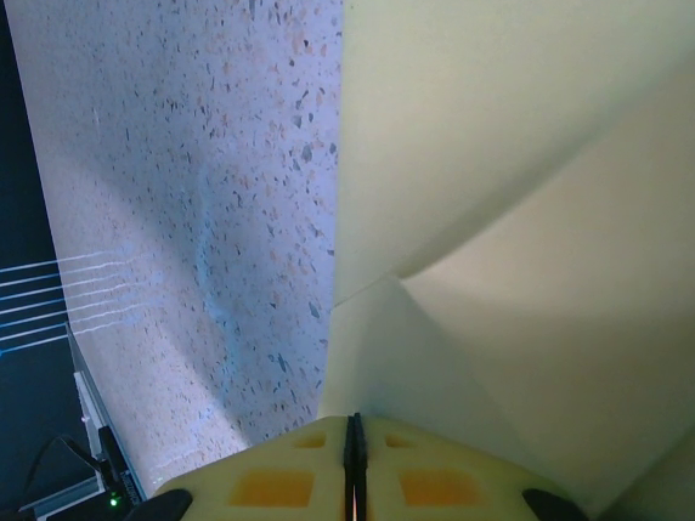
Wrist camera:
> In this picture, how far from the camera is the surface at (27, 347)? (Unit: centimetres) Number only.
62.2
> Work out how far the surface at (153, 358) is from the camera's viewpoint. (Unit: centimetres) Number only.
25.4
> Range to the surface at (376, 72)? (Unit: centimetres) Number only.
7.7
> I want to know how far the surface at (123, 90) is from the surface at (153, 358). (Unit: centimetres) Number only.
13.7
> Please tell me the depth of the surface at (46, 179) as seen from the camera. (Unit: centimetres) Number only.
48.6
